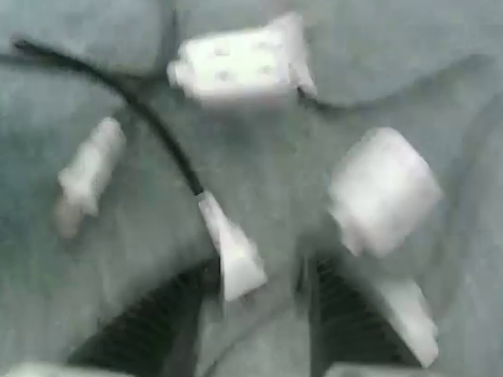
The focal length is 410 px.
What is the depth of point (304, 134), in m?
0.23
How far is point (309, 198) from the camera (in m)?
0.23
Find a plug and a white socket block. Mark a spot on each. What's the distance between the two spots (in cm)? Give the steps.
Plug: at (253, 65), depth ≈ 20.3 cm
White socket block: at (385, 189), depth ≈ 21.5 cm
Gap in the image plane ≈ 9.3 cm
Depth gap = 21.5 − 20.3 = 1.2 cm
Straight-line distance = √(gap in the image plane² + depth gap²) = √(9.3² + 1.2²) = 9.4 cm
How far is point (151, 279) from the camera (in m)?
0.21
